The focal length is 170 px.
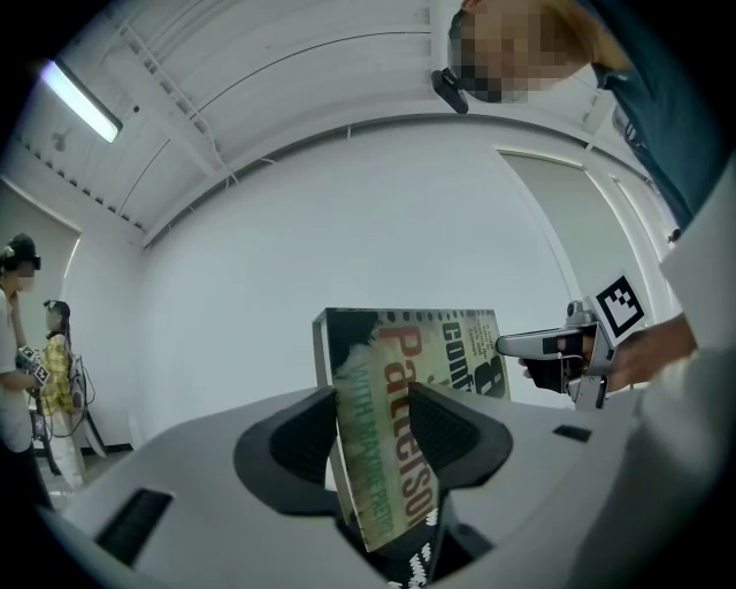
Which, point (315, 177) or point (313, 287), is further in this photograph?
point (315, 177)

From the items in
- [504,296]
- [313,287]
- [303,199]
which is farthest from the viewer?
[303,199]

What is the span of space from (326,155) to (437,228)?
962 millimetres

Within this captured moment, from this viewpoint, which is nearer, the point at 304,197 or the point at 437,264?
the point at 437,264

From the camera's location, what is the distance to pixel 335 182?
901 millimetres

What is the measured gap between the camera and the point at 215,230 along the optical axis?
3.371 ft

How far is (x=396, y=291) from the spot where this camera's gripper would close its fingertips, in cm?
57.7

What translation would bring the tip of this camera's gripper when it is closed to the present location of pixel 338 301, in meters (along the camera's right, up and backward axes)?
(-0.142, 0.030, -0.600)

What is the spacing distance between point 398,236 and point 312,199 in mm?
569

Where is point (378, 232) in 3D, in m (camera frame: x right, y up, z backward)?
(0.036, 0.288, -0.759)

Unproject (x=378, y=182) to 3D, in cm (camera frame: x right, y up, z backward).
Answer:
(4.3, 62.0, -84.1)

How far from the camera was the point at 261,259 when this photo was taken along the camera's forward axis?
2.789 feet

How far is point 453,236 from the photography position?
686 millimetres

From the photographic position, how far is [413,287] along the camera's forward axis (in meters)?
0.668

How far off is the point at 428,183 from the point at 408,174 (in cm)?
12.8

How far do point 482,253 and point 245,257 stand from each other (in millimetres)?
1231

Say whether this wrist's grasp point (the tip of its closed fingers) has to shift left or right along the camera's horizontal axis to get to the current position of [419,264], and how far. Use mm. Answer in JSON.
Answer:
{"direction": "right", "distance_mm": 189}

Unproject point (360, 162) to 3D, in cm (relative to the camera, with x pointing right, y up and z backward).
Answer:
(-6.5, 82.6, -91.2)

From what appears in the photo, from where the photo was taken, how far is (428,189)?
2.535ft

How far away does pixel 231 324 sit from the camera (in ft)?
2.525

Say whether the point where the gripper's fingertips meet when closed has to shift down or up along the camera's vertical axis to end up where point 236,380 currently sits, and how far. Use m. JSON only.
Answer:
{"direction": "down", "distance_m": 0.357}

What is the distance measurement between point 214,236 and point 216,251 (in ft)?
0.609

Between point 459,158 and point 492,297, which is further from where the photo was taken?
point 459,158

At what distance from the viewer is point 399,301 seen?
0.665m

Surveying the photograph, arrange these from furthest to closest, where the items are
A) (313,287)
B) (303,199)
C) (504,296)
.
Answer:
(303,199)
(313,287)
(504,296)

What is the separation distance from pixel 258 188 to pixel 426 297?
1.411 m

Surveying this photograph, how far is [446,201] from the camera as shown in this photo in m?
0.735
